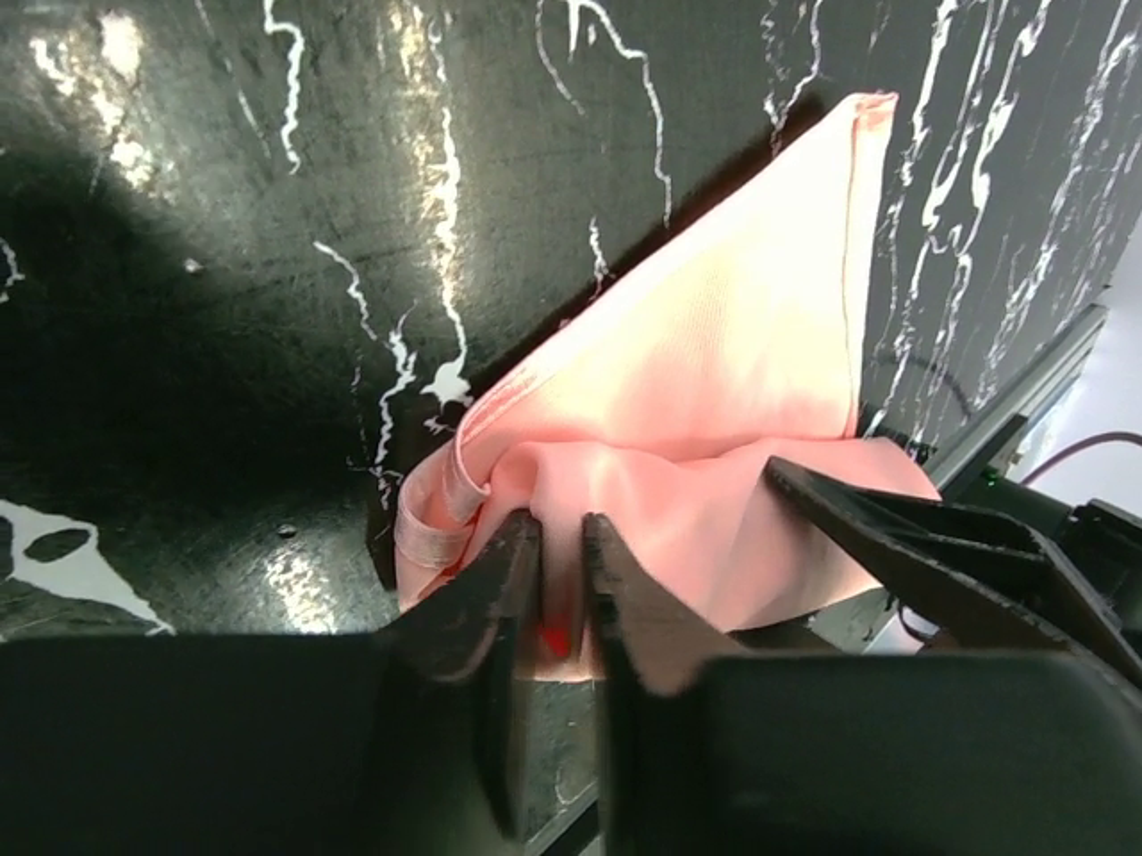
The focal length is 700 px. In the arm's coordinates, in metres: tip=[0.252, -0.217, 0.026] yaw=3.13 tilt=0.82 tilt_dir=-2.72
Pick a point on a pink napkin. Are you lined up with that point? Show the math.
Pink napkin: pixel (716, 364)
Going straight down, the gripper lands at: (512, 489)
Gap right in the picture ≈ 0.070 m
Gap up in the picture ≈ 0.011 m
Picture right, in the arm's axes = (cos(yaw), sin(yaw)) = (cos(3.13), sin(3.13)) = (-1.000, 0.012)
Picture up, in the arm's axes = (-sin(yaw), cos(yaw)) = (-0.012, -1.000)
Move = gap right × picture right + gap up × picture up = 0.070 × (-1.000, 0.012) + 0.011 × (-0.012, -1.000) = (-0.070, -0.010) m
Goal = tip + move = (0.252, -0.217) + (-0.070, -0.010) = (0.182, -0.227) m
Distance to move = √((-0.070)² + (-0.010)²) = 0.071 m
Lined up (within 0.02 m)? 0.071 ≥ 0.02, so no
